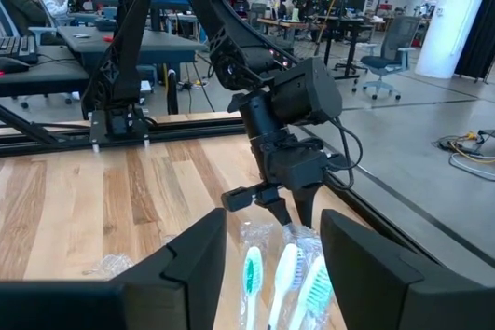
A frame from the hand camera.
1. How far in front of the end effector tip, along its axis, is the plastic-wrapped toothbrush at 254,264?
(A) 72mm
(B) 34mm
(A) 72mm
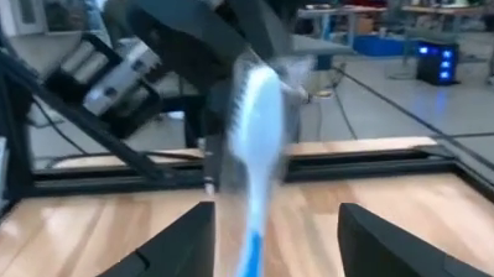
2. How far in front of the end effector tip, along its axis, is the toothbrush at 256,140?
12mm.
